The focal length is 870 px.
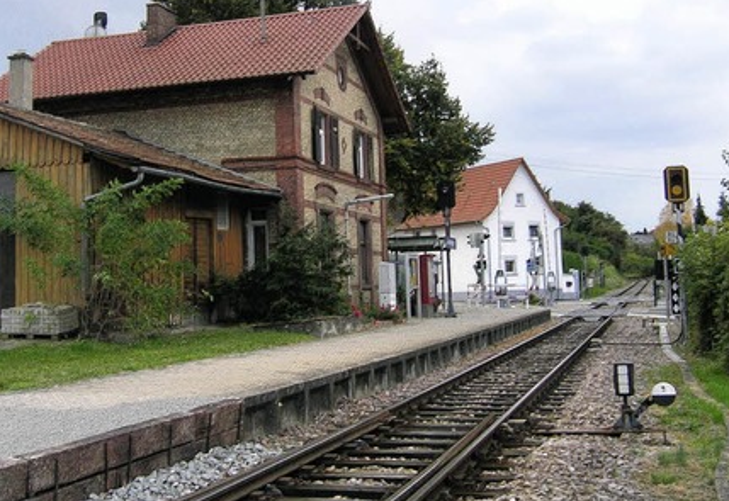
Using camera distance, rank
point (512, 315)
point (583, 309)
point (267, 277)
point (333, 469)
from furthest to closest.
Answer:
point (583, 309)
point (512, 315)
point (267, 277)
point (333, 469)

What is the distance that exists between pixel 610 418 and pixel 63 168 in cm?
1206

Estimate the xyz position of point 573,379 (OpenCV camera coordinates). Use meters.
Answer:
(3.31, 2.04, 13.64)

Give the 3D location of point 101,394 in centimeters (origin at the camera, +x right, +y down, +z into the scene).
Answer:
(-299, 164, 987)

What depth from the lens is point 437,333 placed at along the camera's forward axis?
67.6ft

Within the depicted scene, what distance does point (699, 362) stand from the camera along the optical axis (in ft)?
49.7

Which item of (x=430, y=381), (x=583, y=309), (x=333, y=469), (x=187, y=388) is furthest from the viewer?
(x=583, y=309)

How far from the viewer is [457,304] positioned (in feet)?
155

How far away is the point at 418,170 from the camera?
35.4 m

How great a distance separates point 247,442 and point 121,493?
2408mm

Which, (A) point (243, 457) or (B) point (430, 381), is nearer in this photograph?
(A) point (243, 457)

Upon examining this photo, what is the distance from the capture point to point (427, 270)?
3443 cm

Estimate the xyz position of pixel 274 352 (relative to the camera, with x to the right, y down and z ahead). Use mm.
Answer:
(-1610, 1826, 15528)

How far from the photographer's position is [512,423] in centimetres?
934

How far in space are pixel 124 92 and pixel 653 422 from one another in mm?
19534

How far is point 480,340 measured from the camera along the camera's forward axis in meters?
21.0

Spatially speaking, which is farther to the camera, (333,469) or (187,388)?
(187,388)

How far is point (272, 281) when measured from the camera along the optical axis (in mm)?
20917

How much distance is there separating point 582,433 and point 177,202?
1304 cm

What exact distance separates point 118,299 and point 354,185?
1278 cm

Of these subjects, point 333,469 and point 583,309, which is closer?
point 333,469

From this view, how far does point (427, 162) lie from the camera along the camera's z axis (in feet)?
117

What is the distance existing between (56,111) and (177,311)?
10739 millimetres
